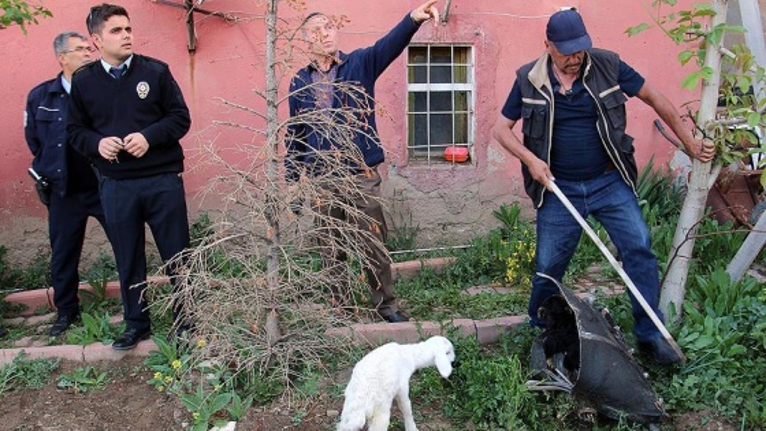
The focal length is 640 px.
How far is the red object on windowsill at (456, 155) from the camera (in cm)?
613.3
